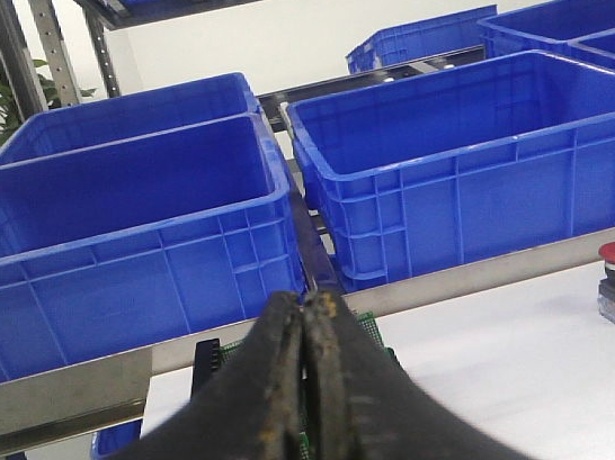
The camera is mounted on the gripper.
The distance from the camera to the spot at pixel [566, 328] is 57.1 centimetres.
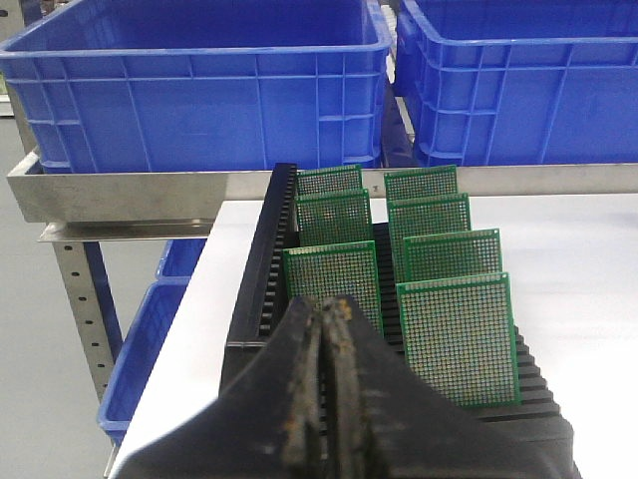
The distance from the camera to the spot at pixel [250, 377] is 8.0 centimetres.
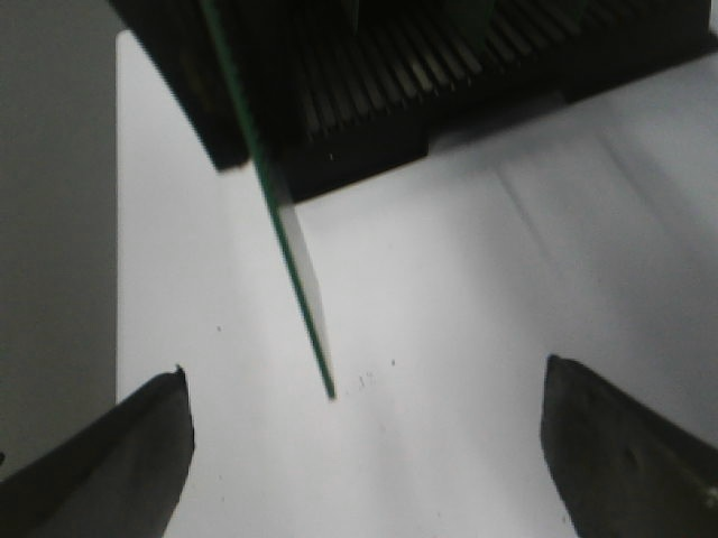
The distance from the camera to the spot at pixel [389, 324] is 27.0 centimetres.
